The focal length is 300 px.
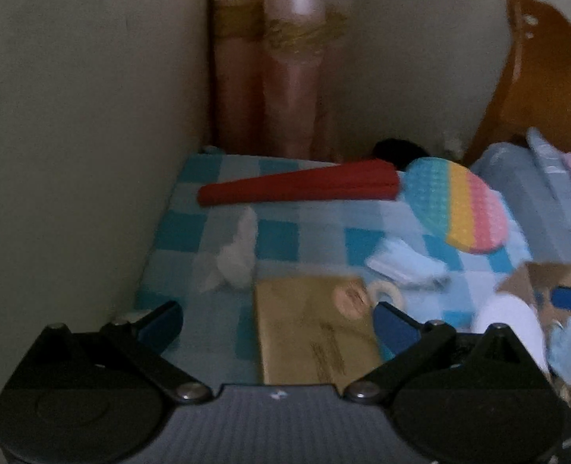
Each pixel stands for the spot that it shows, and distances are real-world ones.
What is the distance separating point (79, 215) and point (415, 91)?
1.115 meters

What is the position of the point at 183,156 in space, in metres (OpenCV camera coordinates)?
(-0.145, -0.107, 0.390)

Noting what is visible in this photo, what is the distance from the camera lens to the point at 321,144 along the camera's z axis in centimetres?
59.9

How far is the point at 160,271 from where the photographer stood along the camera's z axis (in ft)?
0.954

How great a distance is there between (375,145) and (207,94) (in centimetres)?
84.2

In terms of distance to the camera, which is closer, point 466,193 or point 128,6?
point 128,6

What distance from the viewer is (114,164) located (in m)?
0.208

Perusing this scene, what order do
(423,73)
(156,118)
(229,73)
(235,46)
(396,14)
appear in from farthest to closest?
(423,73), (396,14), (229,73), (235,46), (156,118)

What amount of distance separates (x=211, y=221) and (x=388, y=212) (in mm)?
226

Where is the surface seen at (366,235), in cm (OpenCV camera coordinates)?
(9.7, 0.4, 34.4)

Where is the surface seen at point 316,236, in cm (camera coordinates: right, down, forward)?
(3.6, 0.5, 33.8)

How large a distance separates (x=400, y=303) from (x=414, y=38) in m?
0.942

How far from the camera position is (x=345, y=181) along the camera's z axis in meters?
0.377

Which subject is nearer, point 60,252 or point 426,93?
point 60,252

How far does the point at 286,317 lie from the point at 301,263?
10.8cm

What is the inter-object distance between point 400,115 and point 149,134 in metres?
1.013

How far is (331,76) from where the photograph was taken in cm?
47.2

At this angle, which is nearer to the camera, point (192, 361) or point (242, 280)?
point (192, 361)

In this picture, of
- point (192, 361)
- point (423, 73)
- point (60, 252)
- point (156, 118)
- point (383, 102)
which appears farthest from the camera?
point (383, 102)

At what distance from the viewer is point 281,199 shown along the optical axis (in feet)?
1.199

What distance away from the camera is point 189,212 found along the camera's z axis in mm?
345

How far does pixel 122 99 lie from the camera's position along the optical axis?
20.0 centimetres

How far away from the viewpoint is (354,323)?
0.688ft
